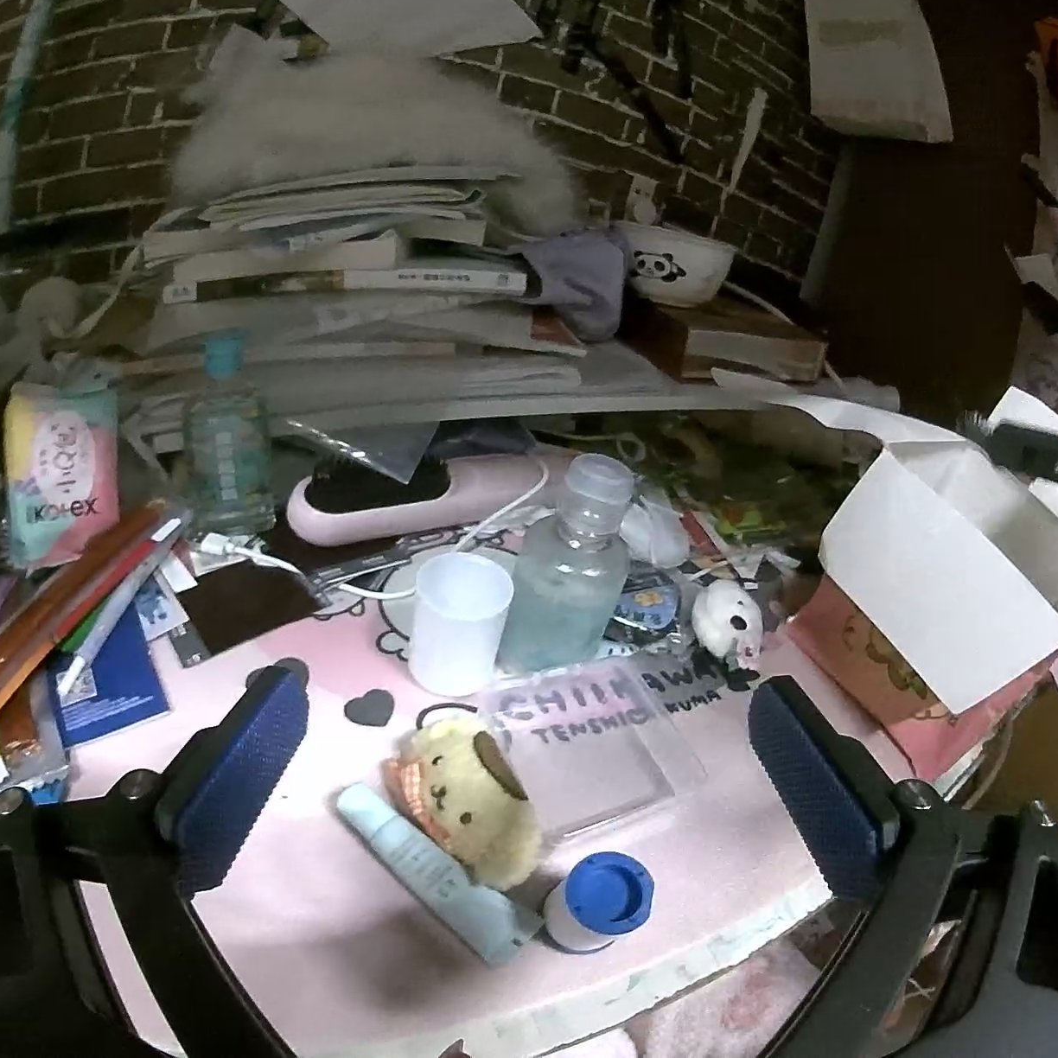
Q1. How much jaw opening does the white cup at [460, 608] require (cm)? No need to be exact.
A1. 4 cm

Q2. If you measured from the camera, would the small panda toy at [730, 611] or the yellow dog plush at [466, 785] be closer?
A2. the yellow dog plush

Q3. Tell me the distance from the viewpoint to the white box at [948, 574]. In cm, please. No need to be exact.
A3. 18 cm

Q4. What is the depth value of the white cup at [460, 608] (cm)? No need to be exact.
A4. 20 cm

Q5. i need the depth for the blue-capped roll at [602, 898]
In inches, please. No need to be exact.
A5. 5 in

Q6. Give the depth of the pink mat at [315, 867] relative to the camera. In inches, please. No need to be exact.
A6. 6 in

